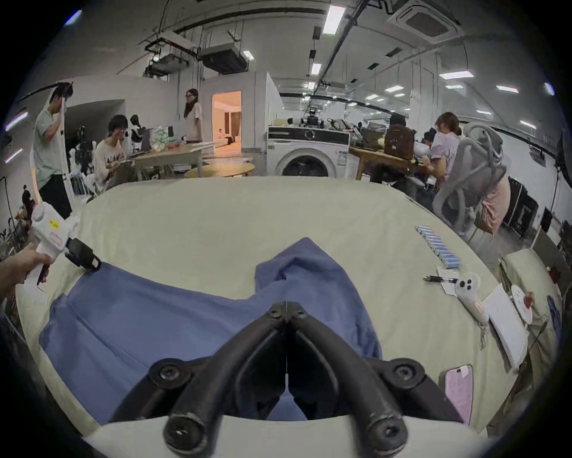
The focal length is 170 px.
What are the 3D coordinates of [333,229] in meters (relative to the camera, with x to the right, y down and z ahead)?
(0.125, 0.000, 0.432)

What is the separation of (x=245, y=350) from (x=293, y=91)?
803.8 centimetres

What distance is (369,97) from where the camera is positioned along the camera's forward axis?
5.321 m

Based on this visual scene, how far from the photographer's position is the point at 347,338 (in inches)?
7.56

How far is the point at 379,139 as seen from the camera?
3.599 ft

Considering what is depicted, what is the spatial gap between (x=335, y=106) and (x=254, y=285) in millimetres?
7854

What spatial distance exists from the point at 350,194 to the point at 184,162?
3.739 ft

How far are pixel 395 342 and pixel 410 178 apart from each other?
1.232m

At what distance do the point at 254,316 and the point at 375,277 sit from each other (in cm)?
23.2

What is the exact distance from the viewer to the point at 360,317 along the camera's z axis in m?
0.216

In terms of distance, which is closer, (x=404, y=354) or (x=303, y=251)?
(x=404, y=354)

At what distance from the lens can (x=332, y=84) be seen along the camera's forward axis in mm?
5181

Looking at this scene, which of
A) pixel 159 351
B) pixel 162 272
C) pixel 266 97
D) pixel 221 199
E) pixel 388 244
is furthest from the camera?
pixel 266 97

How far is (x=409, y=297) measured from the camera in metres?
0.244

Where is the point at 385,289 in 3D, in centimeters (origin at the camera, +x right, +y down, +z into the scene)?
(18.2, 11.0, 26.4)

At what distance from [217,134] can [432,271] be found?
6768 mm

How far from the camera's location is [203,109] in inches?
180.03

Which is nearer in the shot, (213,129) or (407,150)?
(407,150)

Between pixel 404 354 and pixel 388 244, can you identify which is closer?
pixel 404 354

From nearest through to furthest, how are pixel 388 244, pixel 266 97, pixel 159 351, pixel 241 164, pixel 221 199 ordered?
pixel 159 351 < pixel 388 244 < pixel 221 199 < pixel 241 164 < pixel 266 97

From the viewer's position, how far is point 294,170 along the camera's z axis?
1.210 m

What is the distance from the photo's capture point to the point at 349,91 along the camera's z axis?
534.5cm

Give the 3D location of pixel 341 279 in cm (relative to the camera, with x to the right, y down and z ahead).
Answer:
(9.3, 8.5, 26.8)
